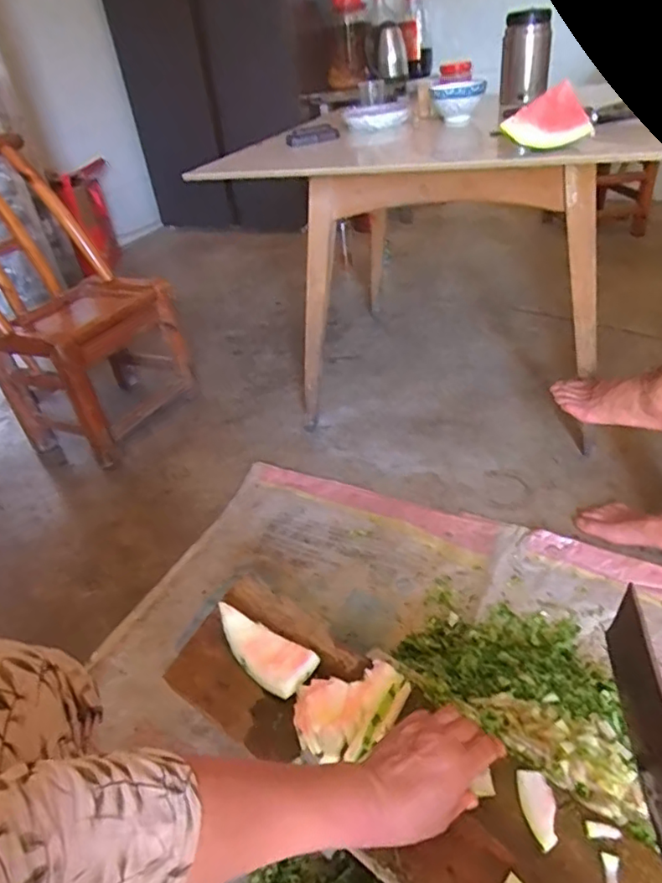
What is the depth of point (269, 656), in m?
0.621
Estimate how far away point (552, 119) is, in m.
0.833
